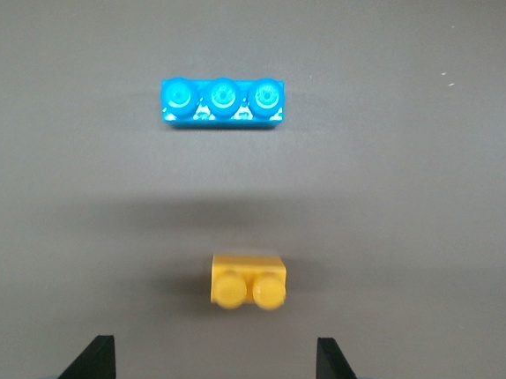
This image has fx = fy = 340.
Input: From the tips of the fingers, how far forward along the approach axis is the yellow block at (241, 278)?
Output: The yellow block at (241, 278) is 114 millimetres ahead.
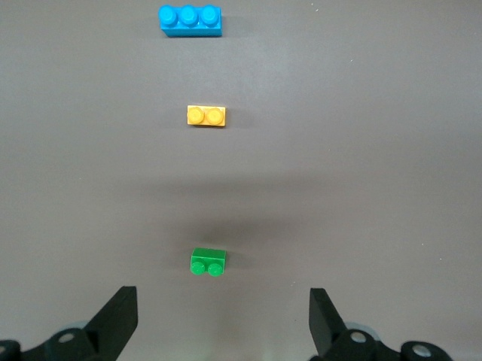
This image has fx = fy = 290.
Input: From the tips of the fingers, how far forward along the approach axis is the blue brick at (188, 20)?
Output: The blue brick at (188, 20) is 301 millimetres ahead.
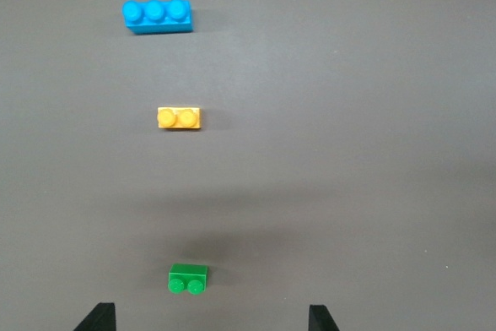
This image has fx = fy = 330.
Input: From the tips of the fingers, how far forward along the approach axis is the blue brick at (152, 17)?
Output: The blue brick at (152, 17) is 319 millimetres ahead.
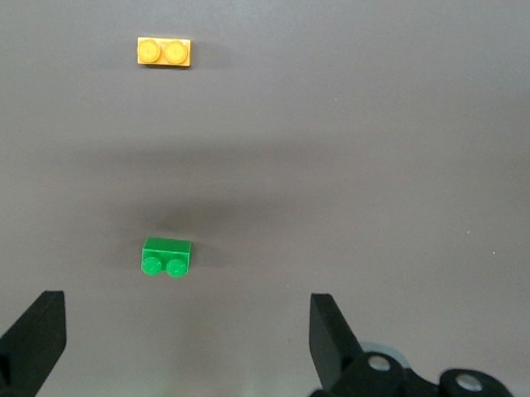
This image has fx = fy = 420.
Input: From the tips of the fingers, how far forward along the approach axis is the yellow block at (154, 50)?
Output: The yellow block at (154, 50) is 334 millimetres ahead.
